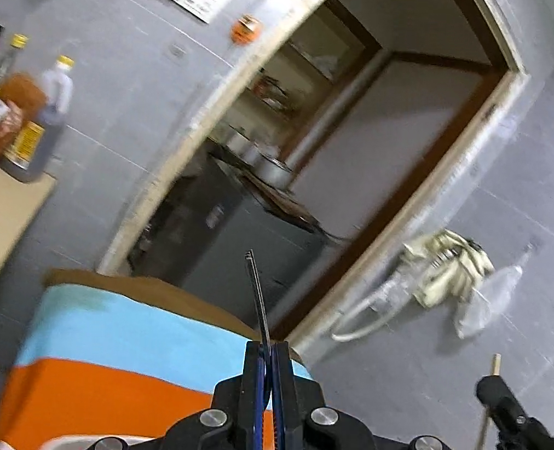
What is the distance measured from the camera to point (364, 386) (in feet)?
3.346

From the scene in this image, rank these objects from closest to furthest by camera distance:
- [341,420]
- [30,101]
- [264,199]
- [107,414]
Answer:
1. [341,420]
2. [107,414]
3. [30,101]
4. [264,199]

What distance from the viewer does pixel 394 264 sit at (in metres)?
1.114

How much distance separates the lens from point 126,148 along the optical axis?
0.684 meters

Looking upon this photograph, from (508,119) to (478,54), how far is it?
0.555 metres

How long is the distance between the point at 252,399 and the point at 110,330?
0.400 metres

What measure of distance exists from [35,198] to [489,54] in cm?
152.0

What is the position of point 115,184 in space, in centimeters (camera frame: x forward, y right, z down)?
(70.9, -36.8, -10.1)

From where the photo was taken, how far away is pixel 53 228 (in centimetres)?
68.6

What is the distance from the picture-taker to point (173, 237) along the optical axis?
1.570 metres

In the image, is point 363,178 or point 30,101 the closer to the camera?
point 30,101

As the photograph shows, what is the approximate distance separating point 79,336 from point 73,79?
52.8 centimetres

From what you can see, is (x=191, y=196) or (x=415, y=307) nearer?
(x=415, y=307)

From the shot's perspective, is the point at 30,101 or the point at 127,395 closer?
the point at 127,395

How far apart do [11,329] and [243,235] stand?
0.904m

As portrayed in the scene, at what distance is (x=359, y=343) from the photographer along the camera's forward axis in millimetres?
1129

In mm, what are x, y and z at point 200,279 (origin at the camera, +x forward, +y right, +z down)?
(1341, -311, 219)

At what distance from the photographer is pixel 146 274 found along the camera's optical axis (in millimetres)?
1653

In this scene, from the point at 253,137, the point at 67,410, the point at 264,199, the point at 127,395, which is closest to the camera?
the point at 67,410

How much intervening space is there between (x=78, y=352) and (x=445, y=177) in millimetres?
1126

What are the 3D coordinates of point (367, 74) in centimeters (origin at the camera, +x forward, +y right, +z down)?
(200.8, 59.2, -100.1)

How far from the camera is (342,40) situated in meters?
2.050

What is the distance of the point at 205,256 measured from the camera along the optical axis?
4.249 ft
